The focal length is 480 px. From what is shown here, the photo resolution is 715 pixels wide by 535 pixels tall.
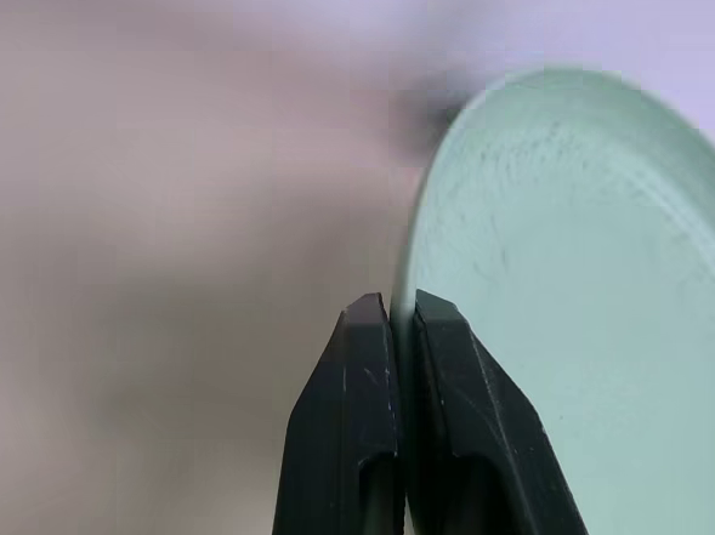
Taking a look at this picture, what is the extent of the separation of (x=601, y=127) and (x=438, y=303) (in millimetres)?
129

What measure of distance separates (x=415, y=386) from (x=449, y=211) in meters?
0.07

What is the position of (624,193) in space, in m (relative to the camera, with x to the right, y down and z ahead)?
(0.101, -0.028, 0.180)

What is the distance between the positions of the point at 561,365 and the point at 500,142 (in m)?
0.07

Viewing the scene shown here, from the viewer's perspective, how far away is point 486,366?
7.2 cm

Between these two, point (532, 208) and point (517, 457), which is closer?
point (517, 457)

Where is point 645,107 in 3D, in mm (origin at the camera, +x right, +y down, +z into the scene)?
(108, -61, 180)

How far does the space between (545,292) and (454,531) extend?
9.3 centimetres

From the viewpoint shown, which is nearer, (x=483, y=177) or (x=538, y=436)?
(x=538, y=436)

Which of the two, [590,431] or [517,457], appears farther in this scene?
[590,431]

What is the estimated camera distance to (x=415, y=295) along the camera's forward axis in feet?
0.29

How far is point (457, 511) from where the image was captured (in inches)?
2.50

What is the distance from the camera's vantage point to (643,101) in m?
0.18

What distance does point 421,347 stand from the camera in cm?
7.6

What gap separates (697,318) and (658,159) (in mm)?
64

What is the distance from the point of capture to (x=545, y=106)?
16.1 cm

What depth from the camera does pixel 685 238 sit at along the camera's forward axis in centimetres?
19.3

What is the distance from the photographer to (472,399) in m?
0.07

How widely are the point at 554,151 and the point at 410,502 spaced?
0.426ft

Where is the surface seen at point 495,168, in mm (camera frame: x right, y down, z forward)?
(42, -31, 147)

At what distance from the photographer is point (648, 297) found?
17.0cm
